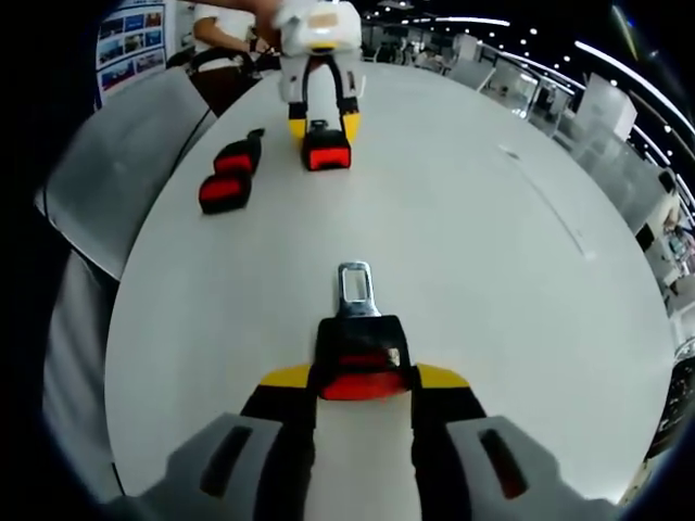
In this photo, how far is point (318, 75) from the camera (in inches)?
26.21

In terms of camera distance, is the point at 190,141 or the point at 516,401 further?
the point at 190,141

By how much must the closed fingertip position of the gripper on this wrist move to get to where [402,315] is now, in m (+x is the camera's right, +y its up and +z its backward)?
(0.029, 0.028, -0.027)

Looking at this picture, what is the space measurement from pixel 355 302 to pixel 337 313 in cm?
1.4

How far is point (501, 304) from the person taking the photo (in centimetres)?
16.0

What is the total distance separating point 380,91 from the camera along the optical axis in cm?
50.2

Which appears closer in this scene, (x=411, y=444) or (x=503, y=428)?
(x=503, y=428)

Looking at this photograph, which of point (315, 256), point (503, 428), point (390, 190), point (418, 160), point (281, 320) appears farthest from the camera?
point (418, 160)

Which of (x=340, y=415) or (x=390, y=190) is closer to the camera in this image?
(x=340, y=415)

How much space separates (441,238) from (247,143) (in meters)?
0.244

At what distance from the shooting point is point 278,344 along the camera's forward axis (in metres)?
0.136

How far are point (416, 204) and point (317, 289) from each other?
13.1cm

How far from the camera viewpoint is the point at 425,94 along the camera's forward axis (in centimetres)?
54.1

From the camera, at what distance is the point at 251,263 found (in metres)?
0.170

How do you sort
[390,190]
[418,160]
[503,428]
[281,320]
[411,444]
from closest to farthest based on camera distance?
[503,428], [411,444], [281,320], [390,190], [418,160]

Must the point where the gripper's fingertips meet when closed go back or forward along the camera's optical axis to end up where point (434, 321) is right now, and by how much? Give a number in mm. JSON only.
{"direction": "forward", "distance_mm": 25}

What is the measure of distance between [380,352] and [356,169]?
8.07 inches

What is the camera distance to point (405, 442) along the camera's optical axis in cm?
10.5

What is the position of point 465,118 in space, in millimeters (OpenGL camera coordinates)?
(273, 363, -433)

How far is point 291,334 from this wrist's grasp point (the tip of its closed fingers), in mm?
50

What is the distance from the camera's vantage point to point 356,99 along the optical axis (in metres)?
0.217

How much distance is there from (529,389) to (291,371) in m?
0.171

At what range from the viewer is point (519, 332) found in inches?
5.72

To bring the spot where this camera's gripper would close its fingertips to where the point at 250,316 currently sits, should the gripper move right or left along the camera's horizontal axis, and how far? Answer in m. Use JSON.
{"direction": "left", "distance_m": 0.076}

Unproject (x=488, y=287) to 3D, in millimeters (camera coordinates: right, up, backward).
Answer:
(111, -18, -168)

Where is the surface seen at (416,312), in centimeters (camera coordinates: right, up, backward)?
(4.3, -3.2, -15.4)

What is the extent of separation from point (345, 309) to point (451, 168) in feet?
0.795
